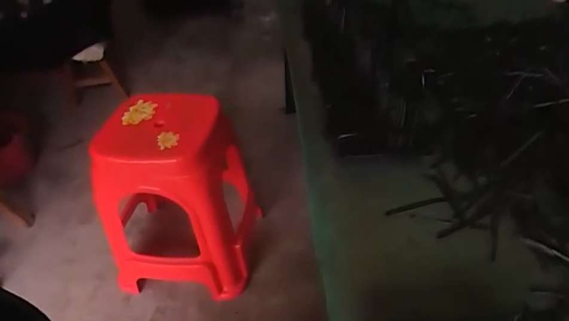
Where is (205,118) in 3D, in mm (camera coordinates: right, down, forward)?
(-227, -119, 1220)

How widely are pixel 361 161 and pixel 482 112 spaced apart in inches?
10.28

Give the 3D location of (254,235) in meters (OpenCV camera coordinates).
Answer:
(-0.103, 0.253, 1.447)

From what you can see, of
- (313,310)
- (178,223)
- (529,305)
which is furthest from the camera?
(178,223)

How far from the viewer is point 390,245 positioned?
0.59 meters

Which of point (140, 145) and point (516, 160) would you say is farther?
point (140, 145)

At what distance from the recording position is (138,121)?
3.726ft

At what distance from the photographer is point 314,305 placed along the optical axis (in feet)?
3.78

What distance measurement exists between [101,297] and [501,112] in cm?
118.5

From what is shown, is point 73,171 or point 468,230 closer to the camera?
point 468,230

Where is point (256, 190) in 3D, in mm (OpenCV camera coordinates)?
(-102, 109, 1533)

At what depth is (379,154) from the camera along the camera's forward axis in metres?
0.65

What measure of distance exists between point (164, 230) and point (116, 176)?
43.3cm

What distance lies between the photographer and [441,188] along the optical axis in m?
0.64

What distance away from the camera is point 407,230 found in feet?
1.97

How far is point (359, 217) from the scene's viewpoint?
62.6 cm

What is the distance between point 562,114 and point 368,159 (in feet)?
1.00

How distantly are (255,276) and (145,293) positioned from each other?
328 mm

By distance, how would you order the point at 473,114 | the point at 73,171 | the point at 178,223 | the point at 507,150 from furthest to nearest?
the point at 73,171 → the point at 178,223 → the point at 473,114 → the point at 507,150

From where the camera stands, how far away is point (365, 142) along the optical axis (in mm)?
659

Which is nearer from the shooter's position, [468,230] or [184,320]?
[468,230]

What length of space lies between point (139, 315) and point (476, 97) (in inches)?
40.98

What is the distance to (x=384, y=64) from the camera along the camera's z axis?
0.85 meters
